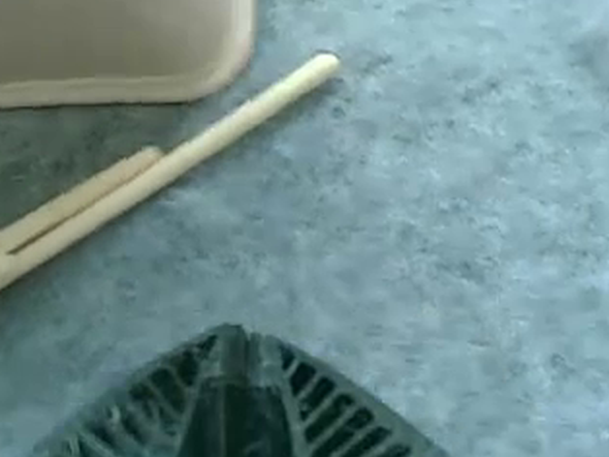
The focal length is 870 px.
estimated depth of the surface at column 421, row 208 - 204 mm
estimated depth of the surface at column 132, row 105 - 228 mm
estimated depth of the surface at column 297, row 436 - 104 mm
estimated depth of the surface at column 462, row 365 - 189 mm
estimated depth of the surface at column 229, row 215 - 211 mm
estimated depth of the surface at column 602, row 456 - 178 mm
